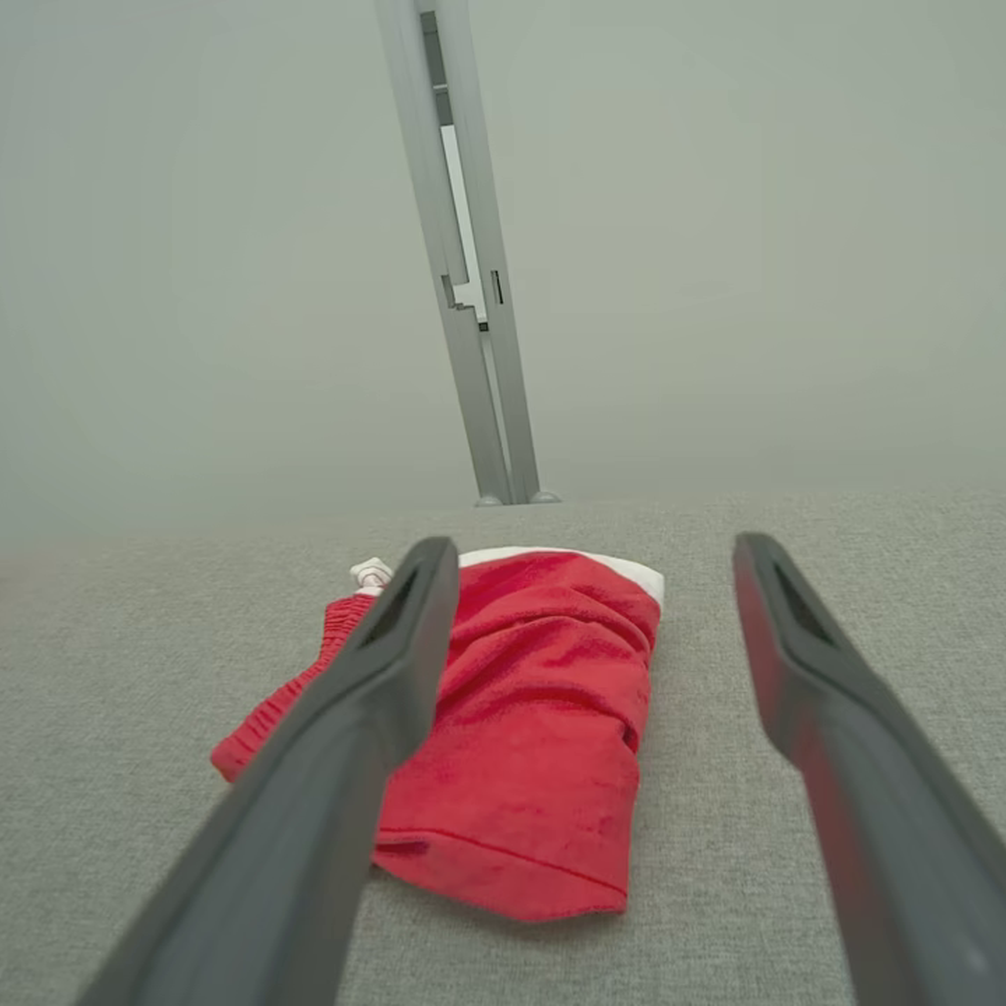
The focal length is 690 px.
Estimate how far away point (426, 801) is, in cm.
22.8
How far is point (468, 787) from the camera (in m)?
0.23
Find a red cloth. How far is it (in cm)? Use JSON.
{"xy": [505, 826], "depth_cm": 21.8}
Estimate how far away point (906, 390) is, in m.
0.74
